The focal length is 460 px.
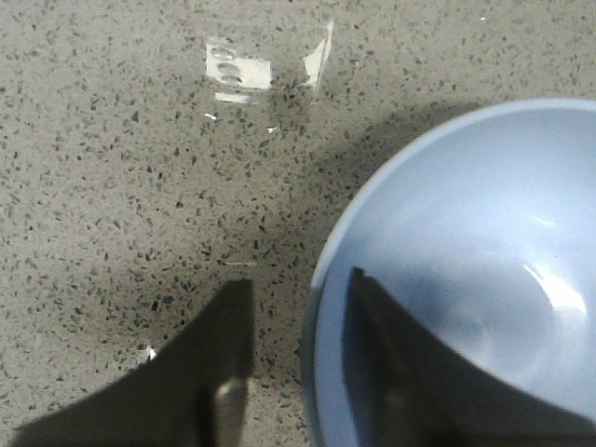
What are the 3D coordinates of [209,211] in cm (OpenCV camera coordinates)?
(-3.4, 0.3, 17.2)

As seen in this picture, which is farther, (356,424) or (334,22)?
(334,22)

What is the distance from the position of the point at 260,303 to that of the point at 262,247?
0.067 feet

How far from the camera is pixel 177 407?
0.211 ft

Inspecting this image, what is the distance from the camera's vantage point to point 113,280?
0.169 metres

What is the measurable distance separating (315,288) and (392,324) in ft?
0.093

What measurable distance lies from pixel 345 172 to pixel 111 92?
95mm

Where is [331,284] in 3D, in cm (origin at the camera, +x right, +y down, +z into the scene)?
(0.9, 2.2, 12.1)

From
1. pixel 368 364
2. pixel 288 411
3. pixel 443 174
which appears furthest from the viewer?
pixel 288 411

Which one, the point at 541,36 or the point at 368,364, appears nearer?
the point at 368,364

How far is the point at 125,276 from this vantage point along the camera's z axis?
169 mm

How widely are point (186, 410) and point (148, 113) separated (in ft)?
0.441

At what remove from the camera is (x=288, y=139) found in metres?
0.176

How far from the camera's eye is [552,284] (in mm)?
166

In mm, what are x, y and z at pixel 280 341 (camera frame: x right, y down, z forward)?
(-7, 51, 167)

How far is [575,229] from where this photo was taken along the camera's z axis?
158mm

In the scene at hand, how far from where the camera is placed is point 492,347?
167 mm

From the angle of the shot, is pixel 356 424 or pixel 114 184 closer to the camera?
pixel 356 424

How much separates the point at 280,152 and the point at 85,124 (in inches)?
2.96

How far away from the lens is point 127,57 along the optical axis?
0.178 meters

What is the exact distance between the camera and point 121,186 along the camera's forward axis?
17.3cm

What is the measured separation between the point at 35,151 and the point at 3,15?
5.7 centimetres

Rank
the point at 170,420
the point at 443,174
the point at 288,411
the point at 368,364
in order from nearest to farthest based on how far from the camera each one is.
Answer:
the point at 170,420
the point at 368,364
the point at 443,174
the point at 288,411
